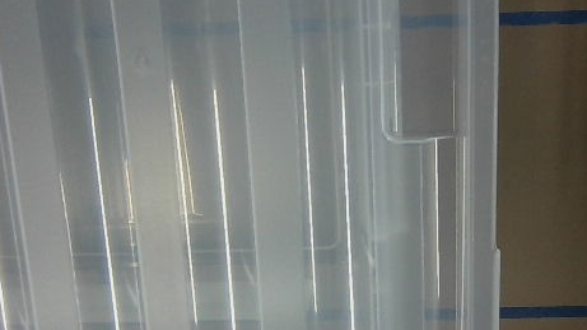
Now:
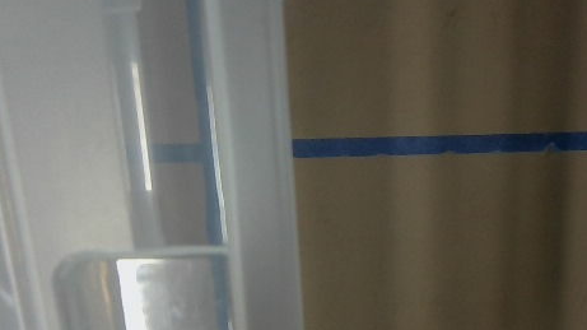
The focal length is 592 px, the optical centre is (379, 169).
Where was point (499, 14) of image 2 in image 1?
out of view
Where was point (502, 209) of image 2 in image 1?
out of view
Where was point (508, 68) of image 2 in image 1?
out of view
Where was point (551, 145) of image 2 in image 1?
out of view
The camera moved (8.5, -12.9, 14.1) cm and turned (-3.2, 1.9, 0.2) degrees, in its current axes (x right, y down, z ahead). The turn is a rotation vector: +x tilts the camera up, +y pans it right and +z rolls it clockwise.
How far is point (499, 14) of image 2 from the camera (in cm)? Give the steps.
Same point in image 1: out of view, so can't triangulate
Depth ~ 29.5 cm
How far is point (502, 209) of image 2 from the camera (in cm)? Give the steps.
Same point in image 1: out of view, so can't triangulate
Depth ~ 32.1 cm
